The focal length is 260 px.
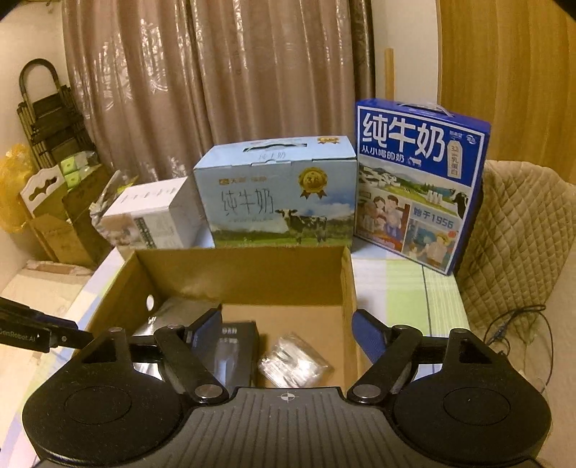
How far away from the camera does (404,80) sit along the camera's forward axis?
22.01 inches

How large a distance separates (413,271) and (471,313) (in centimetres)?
31.2

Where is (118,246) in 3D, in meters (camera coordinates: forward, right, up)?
(0.530, -0.386, 0.007)

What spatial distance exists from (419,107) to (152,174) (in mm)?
1599

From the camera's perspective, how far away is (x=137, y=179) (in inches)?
41.50

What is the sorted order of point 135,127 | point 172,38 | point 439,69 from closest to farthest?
point 439,69
point 172,38
point 135,127

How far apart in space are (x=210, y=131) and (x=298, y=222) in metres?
1.080

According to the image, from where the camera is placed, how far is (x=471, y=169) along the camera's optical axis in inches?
12.42

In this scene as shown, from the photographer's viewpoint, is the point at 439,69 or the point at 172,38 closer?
the point at 439,69

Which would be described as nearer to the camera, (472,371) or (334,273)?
(472,371)

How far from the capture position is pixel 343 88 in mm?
1034

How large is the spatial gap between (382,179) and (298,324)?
282 millimetres

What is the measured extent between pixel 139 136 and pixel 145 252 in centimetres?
135.4

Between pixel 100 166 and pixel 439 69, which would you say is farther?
pixel 100 166

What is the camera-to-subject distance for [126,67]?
106.1 centimetres

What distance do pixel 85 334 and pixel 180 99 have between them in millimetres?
1456

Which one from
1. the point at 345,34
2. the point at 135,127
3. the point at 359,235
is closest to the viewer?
the point at 359,235

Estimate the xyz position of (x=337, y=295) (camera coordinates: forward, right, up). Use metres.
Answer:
(0.408, 0.077, -0.071)

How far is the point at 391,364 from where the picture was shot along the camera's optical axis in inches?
2.69

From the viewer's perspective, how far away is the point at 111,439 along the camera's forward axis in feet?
0.113

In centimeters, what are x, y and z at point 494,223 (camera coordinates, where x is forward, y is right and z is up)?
(45.7, 44.8, 5.5)

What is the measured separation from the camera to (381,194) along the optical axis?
458 mm

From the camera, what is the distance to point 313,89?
109.7cm
